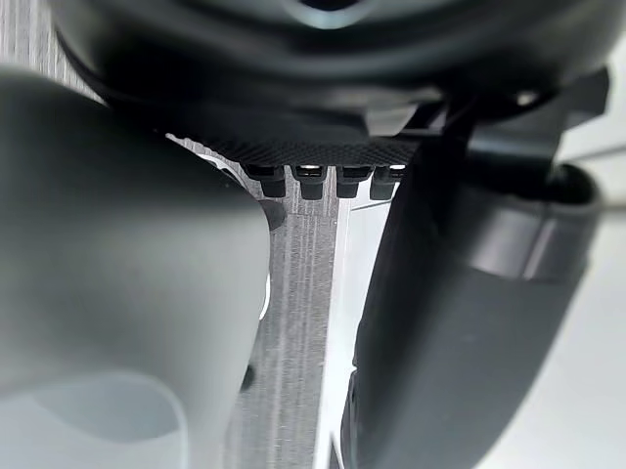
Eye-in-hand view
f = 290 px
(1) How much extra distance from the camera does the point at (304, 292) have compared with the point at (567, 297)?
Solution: 601 millimeters
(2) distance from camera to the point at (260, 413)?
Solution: 653 millimeters
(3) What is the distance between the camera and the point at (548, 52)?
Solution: 41 millimeters
